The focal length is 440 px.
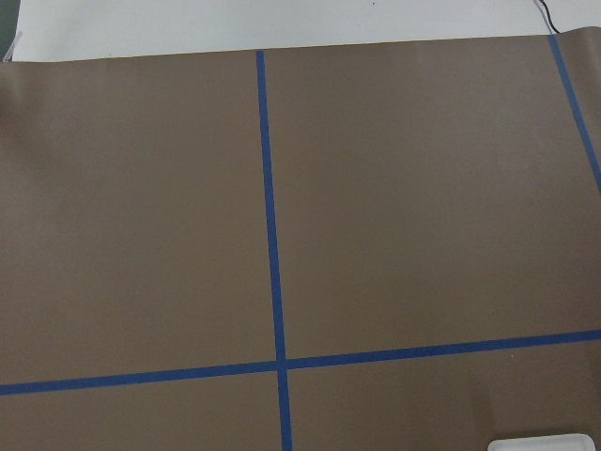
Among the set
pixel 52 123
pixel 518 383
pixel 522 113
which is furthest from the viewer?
pixel 522 113

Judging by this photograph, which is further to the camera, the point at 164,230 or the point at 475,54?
the point at 475,54

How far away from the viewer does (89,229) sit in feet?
1.481

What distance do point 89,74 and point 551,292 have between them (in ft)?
1.829

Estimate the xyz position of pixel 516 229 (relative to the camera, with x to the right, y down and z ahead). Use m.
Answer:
(0.235, 0.002, 0.474)

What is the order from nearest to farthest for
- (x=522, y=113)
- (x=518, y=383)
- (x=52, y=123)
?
(x=518, y=383) < (x=52, y=123) < (x=522, y=113)

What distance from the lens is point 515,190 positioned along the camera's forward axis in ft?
1.589

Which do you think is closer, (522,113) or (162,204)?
(162,204)

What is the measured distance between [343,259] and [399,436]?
0.179 m

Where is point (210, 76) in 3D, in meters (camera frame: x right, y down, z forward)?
(-0.102, -0.172, 0.497)

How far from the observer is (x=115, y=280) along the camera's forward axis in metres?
0.442

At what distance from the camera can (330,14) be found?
0.525 m

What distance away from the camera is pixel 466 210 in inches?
18.75

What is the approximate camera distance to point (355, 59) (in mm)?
511

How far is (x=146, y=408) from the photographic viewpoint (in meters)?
0.416

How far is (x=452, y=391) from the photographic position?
0.434 metres

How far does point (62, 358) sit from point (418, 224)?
0.384 metres

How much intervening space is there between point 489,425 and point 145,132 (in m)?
0.467

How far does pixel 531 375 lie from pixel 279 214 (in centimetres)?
30.5

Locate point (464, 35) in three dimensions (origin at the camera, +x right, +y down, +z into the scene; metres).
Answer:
(0.197, -0.233, 0.527)

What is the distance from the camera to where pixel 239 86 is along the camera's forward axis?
49.6 cm

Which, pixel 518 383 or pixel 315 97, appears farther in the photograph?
pixel 315 97

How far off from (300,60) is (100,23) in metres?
0.238
